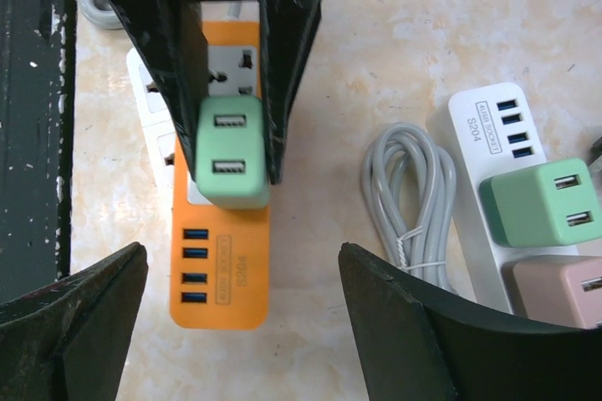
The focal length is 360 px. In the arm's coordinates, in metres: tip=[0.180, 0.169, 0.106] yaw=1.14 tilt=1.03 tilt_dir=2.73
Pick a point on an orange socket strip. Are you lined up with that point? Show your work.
Orange socket strip: at (221, 237)
Where the gripper would land if it went straight down: (246, 253)
Gap right in the picture ≈ -0.012 m
Gap up in the picture ≈ 0.008 m
Picture right, in the arm's axes = (cos(yaw), sin(yaw)) = (cos(1.14), sin(1.14)) = (0.418, 0.909)
Picture up, in the arm's axes = (-sin(yaw), cos(yaw)) = (-0.909, 0.418)
Move = gap right × picture right + gap up × picture up = -0.012 × (0.418, 0.909) + 0.008 × (-0.909, 0.418) = (-0.012, -0.008) m
Target = tip + move = (0.180, 0.169) + (-0.012, -0.008) = (0.168, 0.161) m
Length of the move = √((-0.012)² + (-0.008)²) = 0.014 m
Lined up (within 0.02 m)? 0.014 < 0.02, so yes
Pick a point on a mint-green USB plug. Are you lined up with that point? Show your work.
Mint-green USB plug: at (538, 198)
Where the gripper would land if it went straight down: (246, 253)
Gap right in the picture ≈ 0.140 m
Gap up in the picture ≈ 0.027 m
Picture right, in the arm's axes = (cos(yaw), sin(yaw)) = (cos(1.14), sin(1.14)) = (0.418, 0.909)
Picture up, in the arm's axes = (-sin(yaw), cos(yaw)) = (-0.909, 0.418)
Move = gap right × picture right + gap up × picture up = 0.140 × (0.418, 0.909) + 0.027 × (-0.909, 0.418) = (0.034, 0.139) m
Target = tip + move = (0.180, 0.169) + (0.034, 0.139) = (0.214, 0.308) m
Length of the move = √(0.034² + 0.139²) = 0.143 m
Lined up (within 0.02 m)? 0.143 ≥ 0.02, so no
